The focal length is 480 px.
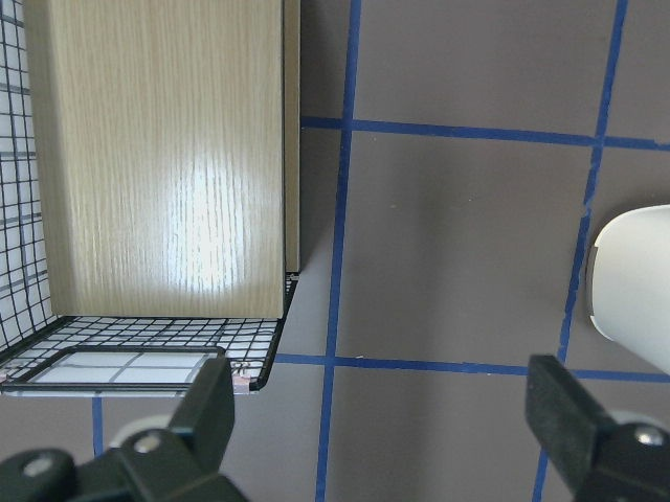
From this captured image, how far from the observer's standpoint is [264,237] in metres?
0.40

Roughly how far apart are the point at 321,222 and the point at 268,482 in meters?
0.28

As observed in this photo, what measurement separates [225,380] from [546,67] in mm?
450

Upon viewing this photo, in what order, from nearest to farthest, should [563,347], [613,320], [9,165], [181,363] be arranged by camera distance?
[181,363], [9,165], [613,320], [563,347]

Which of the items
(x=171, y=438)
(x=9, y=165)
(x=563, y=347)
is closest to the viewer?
(x=171, y=438)

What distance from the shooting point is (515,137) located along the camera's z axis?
0.47m

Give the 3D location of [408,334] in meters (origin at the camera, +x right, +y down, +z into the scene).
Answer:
(0.071, 0.086, 0.495)

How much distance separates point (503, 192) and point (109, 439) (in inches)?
18.78

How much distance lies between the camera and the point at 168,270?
0.39 meters

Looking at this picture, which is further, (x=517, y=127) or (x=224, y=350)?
(x=517, y=127)

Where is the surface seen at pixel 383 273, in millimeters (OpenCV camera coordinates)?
(44, 24, 486)

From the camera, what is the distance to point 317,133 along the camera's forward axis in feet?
1.52

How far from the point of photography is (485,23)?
1.499 ft

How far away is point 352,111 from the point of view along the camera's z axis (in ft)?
1.52

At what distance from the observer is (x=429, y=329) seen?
0.49 m

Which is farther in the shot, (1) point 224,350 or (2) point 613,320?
(2) point 613,320

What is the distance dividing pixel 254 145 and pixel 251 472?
1.128 feet

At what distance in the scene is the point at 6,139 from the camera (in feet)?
1.25

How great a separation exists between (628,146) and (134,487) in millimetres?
520

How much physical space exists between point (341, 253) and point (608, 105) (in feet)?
0.97

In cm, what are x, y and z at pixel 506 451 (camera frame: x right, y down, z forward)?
(17.6, 21.4, 51.3)

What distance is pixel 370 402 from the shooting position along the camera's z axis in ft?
1.66
